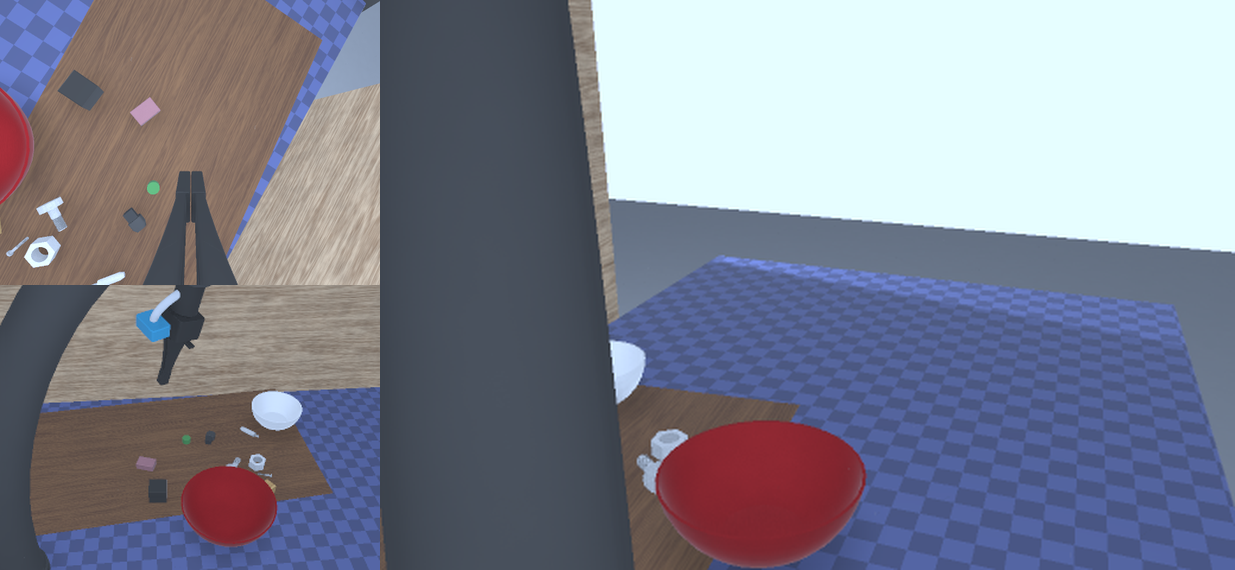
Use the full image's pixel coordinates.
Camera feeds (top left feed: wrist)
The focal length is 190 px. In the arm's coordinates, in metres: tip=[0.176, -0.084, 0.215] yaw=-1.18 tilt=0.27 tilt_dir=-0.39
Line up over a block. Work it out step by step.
Block: pixel (145, 111)
Going straight down, the gripper lands at: (170, 159)
Gap right in the picture ≈ -0.039 m
Gap up in the picture ≈ 0.073 m
Picture right, in the arm's axes = (cos(yaw), sin(yaw)) = (cos(-1.18), sin(-1.18)) = (0.381, -0.925)
Picture up, in the arm's axes = (-sin(yaw), cos(yaw)) = (0.925, 0.381)
Move = gap right · picture right + gap up · picture up = -0.039 · (0.381, -0.925) + 0.073 · (0.925, 0.381) = (0.053, 0.064) m
Goal = tip + move = (0.176, -0.084) + (0.053, 0.064) = (0.229, -0.020) m
Length of the move = √(0.053² + 0.064²) = 0.083 m
Lined up before moving (within 0.02 m)? 0.083 ≥ 0.02, so no
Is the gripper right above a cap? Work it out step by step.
Cap: pixel (153, 187)
Going straight down, the gripper lands at: (170, 159)
Gap right in the picture ≈ -0.028 m
Gap up in the picture ≈ -0.041 m
Picture right, in the arm's axes = (cos(yaw), sin(yaw)) = (cos(-1.18), sin(-1.18)) = (0.381, -0.925)
Picture up, in the arm's axes = (-sin(yaw), cos(yaw)) = (0.925, 0.381)
Move = gap right · picture right + gap up · picture up = -0.028 · (0.381, -0.925) + (-0.041) · (0.925, 0.381) = (-0.049, 0.010) m
Goal = tip + move = (0.176, -0.084) + (-0.049, 0.010) = (0.127, -0.074) m
Length of the move = √((-0.049)² + 0.010²) = 0.050 m
Lined up (within 0.02 m)? 0.050 ≥ 0.02, so no
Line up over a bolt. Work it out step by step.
Bolt: pixel (53, 213)
Going straight down, the gripper lands at: (170, 159)
Gap right in the picture ≈ -0.159 m
Gap up in the picture ≈ -0.068 m
Picture right, in the arm's axes = (cos(yaw), sin(yaw)) = (cos(-1.18), sin(-1.18)) = (0.381, -0.925)
Picture up, in the arm's axes = (-sin(yaw), cos(yaw)) = (0.925, 0.381)
Move = gap right · picture right + gap up · picture up = -0.159 · (0.381, -0.925) + (-0.068) · (0.925, 0.381) = (-0.123, 0.121) m
Goal = tip + move = (0.176, -0.084) + (-0.123, 0.121) = (0.053, 0.037) m
Length of the move = √((-0.123)² + 0.121²) = 0.173 m
Lined up before moving (within 0.02 m)? 0.173 ≥ 0.02, so no
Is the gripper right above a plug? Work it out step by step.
Plug: pixel (134, 219)
Going straight down, the gripper lands at: (170, 159)
Gap right in the picture ≈ -0.054 m
Gap up in the picture ≈ -0.087 m
Picture right, in the arm's axes = (cos(yaw), sin(yaw)) = (cos(-1.18), sin(-1.18)) = (0.381, -0.925)
Picture up, in the arm's axes = (-sin(yaw), cos(yaw)) = (0.925, 0.381)
Move = gap right · picture right + gap up · picture up = -0.054 · (0.381, -0.925) + (-0.087) · (0.925, 0.381) = (-0.101, 0.017) m
Goal = tip + move = (0.176, -0.084) + (-0.101, 0.017) = (0.075, -0.067) m
Length of the move = √((-0.101)² + 0.017²) = 0.102 m
Lined up (within 0.02 m)? 0.102 ≥ 0.02, so no
